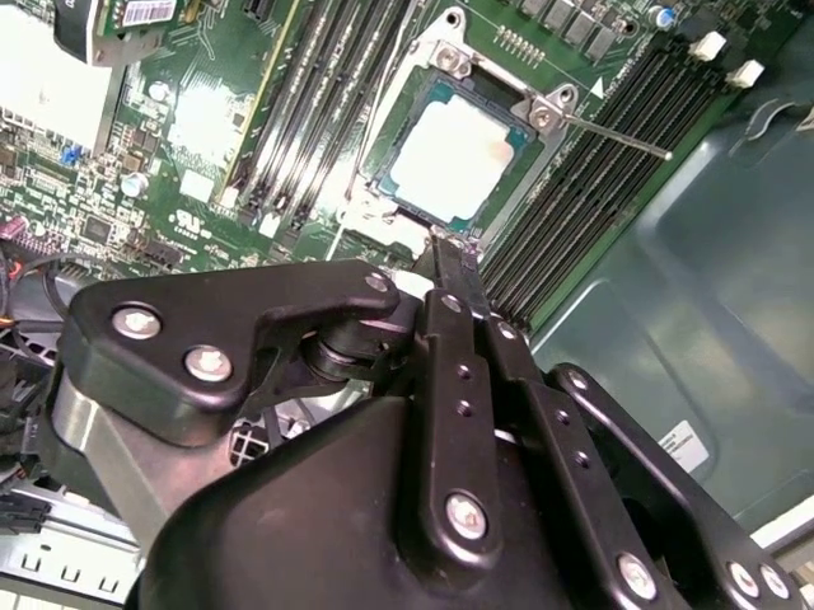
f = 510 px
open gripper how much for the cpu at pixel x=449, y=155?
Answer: About 4.3 cm.
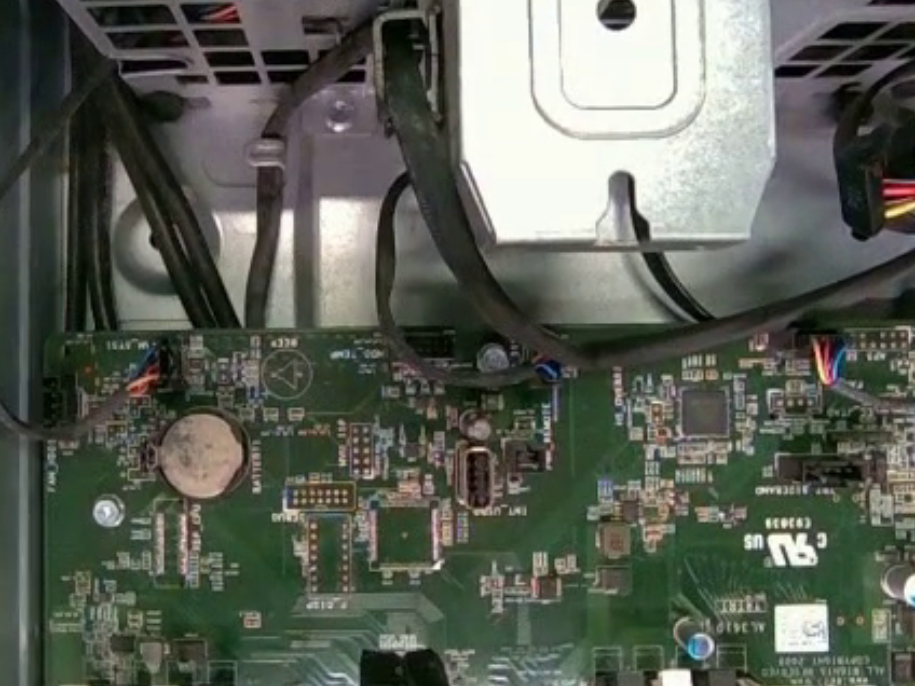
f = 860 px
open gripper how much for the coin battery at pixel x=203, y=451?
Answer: About 2.2 cm.
